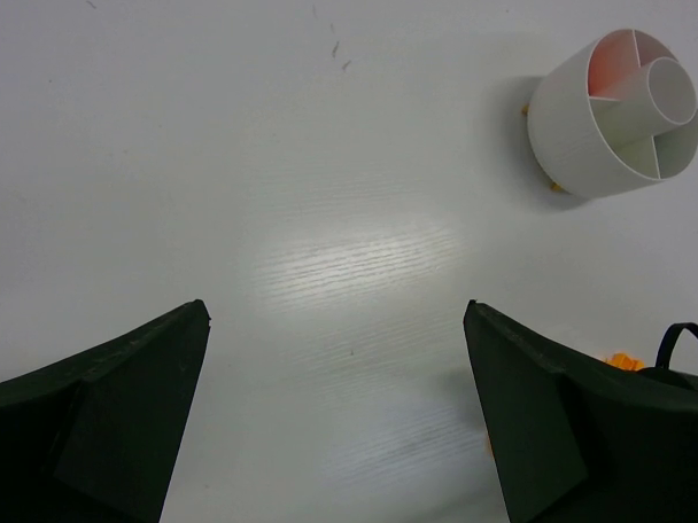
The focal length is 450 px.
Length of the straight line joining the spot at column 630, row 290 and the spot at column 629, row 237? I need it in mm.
It's about 60 millimeters.
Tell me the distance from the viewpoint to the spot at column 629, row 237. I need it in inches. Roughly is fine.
Roughly 20 inches from the viewpoint.
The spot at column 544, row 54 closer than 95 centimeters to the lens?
Yes.
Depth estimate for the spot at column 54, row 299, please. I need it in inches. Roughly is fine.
Approximately 12 inches.
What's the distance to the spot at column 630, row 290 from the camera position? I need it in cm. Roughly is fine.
Approximately 49 centimeters.
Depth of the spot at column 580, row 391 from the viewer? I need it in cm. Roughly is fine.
The camera is 8 centimeters from the spot at column 580, row 391.
